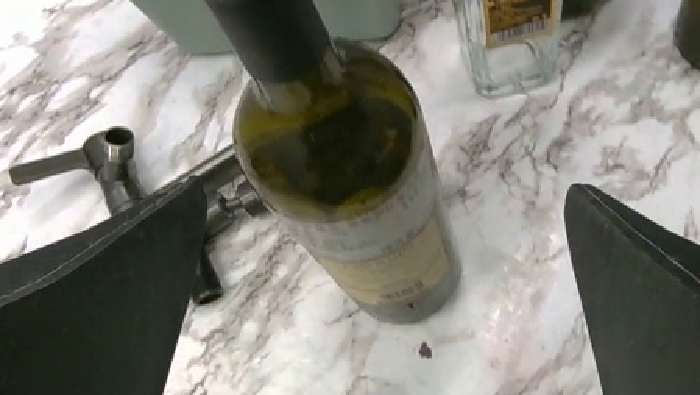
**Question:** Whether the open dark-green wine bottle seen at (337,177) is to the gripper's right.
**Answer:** no

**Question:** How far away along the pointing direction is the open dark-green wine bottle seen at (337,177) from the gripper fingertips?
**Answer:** 4.1 cm

